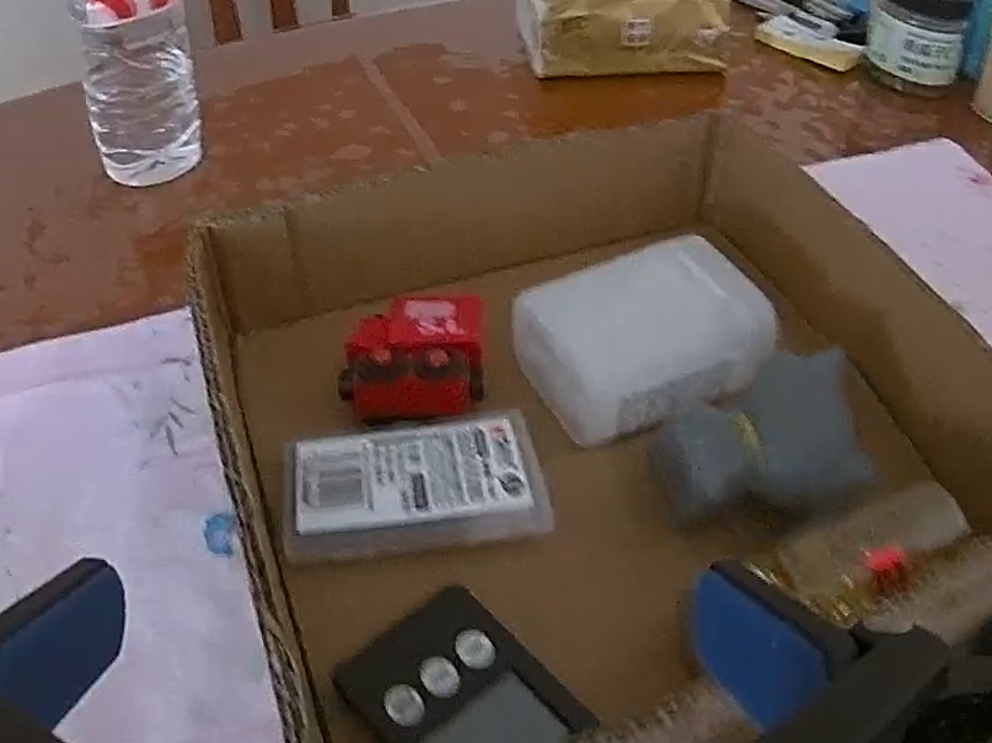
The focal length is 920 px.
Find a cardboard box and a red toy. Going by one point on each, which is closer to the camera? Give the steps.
Cardboard box: pixel (594, 595), depth ≈ 28.6 cm
Red toy: pixel (417, 356), depth ≈ 33.5 cm
Comparison: 28.6 < 33.5
Closer: cardboard box
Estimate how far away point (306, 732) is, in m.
0.197
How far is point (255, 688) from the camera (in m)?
0.283
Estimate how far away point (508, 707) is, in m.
0.253
